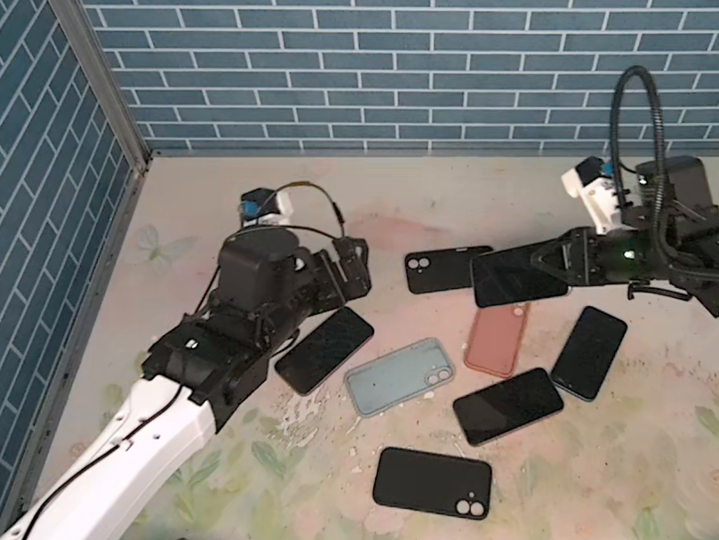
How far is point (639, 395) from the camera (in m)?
0.944
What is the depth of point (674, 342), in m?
0.989
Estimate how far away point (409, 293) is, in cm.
104.4
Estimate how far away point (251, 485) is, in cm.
85.1
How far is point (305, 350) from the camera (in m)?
0.974
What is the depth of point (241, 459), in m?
0.875
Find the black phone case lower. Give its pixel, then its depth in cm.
(409, 480), 85.6 cm
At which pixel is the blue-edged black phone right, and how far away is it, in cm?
(583, 372), 94.0 cm
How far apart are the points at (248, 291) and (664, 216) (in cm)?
39.5
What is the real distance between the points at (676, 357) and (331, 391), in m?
0.512
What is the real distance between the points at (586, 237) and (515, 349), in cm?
33.1
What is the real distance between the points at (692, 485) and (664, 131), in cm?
51.1
